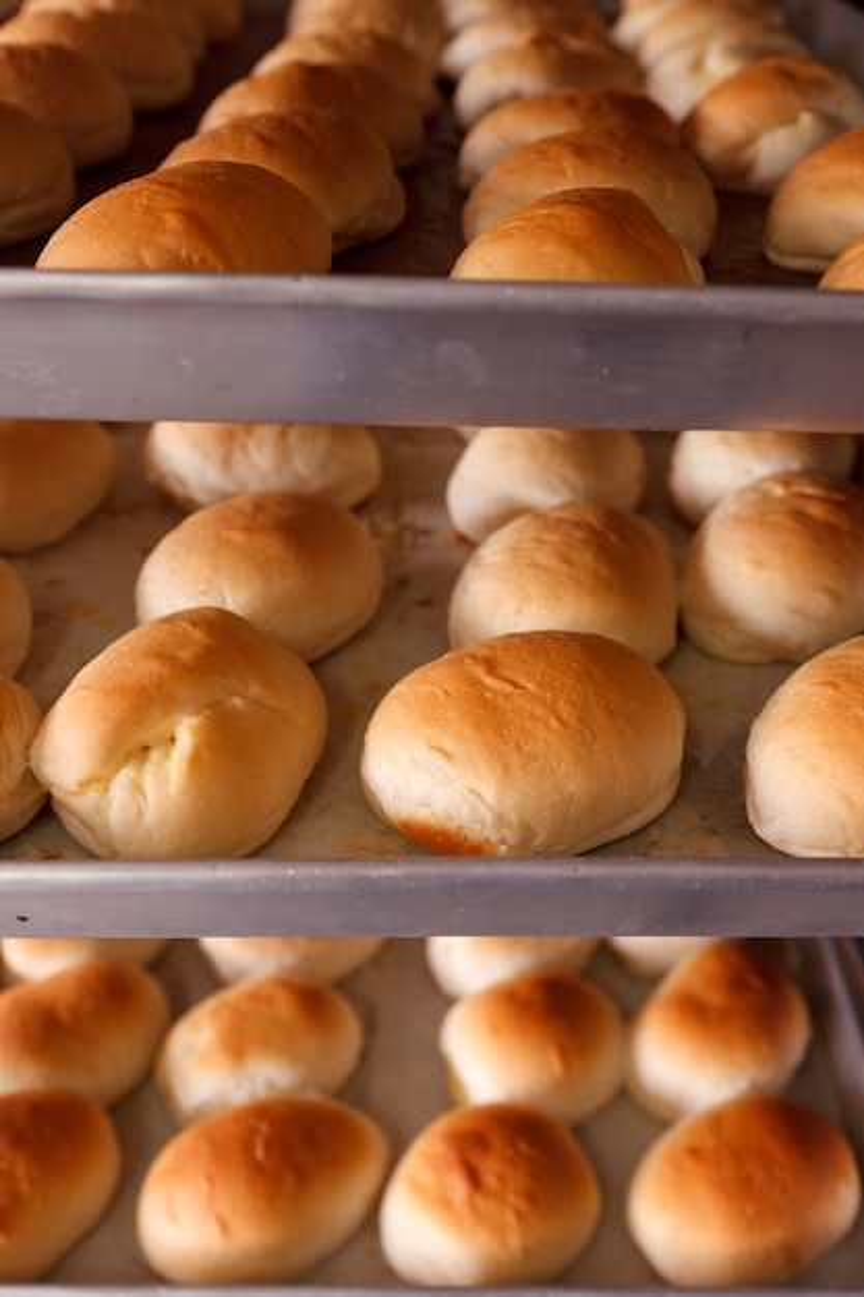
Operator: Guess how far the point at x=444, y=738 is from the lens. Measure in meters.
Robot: 0.623m.
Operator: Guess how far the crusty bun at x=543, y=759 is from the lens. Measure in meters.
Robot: 0.621m.
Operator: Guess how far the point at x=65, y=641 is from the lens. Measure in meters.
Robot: 0.712m.
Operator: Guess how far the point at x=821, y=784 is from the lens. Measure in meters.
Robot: 0.620m.
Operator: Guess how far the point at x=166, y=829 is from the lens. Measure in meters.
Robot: 0.618m.
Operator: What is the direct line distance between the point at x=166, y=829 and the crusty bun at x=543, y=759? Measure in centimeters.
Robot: 11.2cm.
